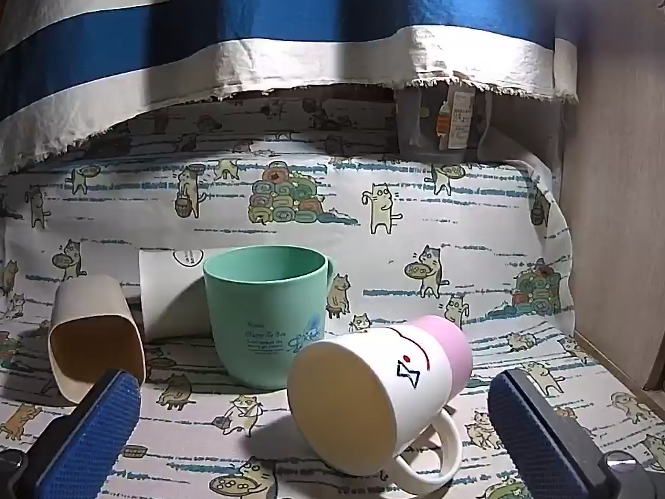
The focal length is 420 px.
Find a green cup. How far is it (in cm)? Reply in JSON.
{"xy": [267, 293], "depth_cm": 26.2}
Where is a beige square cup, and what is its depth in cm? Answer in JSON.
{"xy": [92, 330], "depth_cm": 31.6}
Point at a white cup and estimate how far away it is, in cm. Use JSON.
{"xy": [366, 394], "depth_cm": 19.7}
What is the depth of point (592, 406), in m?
0.256
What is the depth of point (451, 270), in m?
0.416
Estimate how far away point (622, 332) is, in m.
0.300
